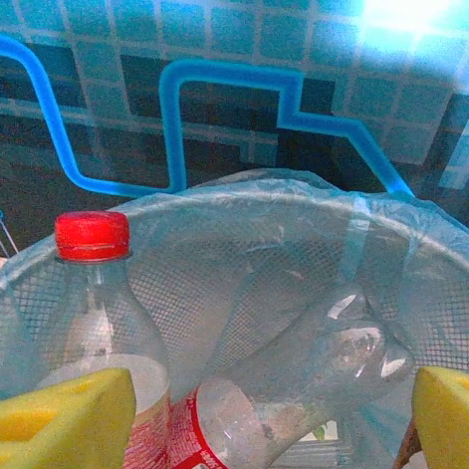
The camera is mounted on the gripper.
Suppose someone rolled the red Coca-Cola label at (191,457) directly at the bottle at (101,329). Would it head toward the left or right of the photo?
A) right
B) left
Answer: B) left
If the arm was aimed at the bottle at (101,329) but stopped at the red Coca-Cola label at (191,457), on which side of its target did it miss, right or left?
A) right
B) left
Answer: A) right
